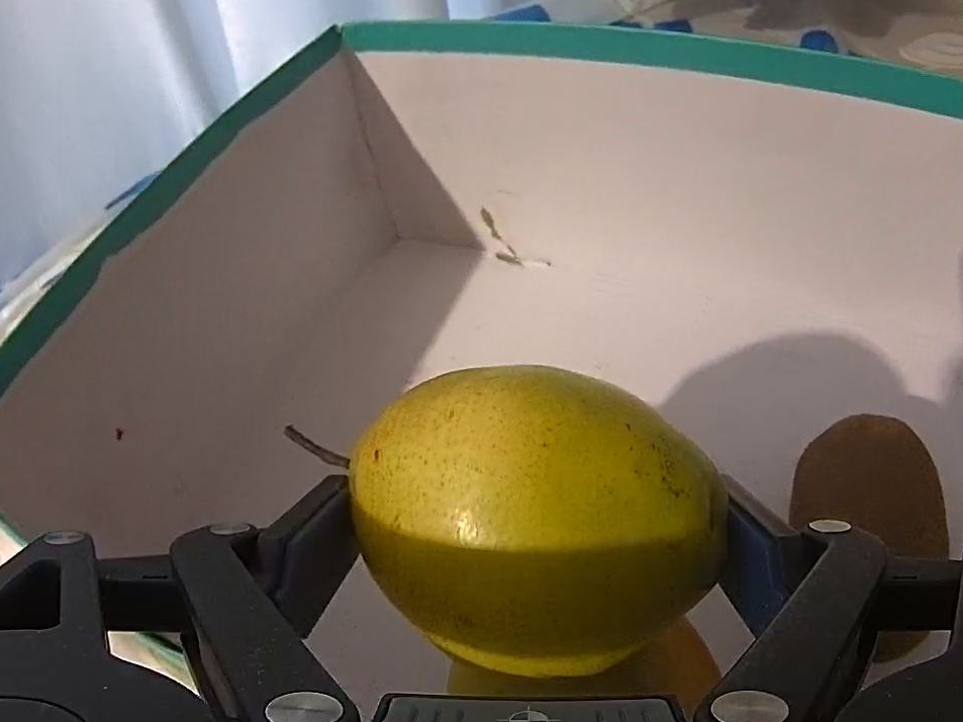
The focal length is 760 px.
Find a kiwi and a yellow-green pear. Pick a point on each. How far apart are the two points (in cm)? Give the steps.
Kiwi: pixel (873, 490), depth: about 18.8 cm
Yellow-green pear: pixel (533, 531), depth: about 10.5 cm
Difference across the image: about 9.6 cm
Depth difference = 18.8 - 10.5 = 8.3 cm
Straight-line distance = sqrt(difference across the image^2 + depth difference^2) = sqrt(9.6^2 + 8.3^2) = 12.7 cm
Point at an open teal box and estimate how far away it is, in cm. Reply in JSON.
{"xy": [725, 57], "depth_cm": 22.6}
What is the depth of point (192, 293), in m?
0.232
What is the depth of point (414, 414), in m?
0.121
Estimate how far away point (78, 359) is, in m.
0.191
